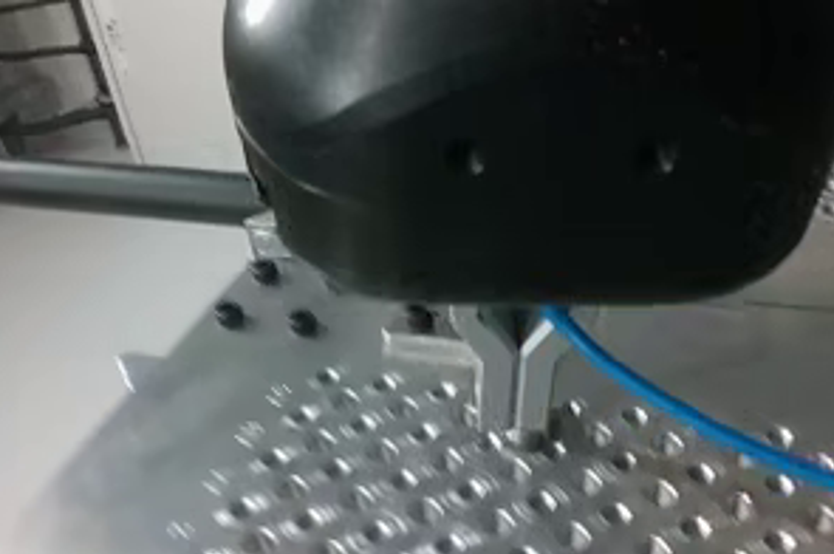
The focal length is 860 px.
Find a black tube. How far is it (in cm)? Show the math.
Location: (83, 187)
Edges: (49, 206), (53, 161)
Size in the image = √((53 - 49)² + (206 - 161)²) = 45 px
Physical size ≈ 2.6 cm
Depth = focal length × physical size / size in the image = 860 × 2.6 / 45 = 49.7 cm
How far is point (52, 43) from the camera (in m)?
2.032
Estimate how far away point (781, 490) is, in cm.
23.4
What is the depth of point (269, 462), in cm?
25.7
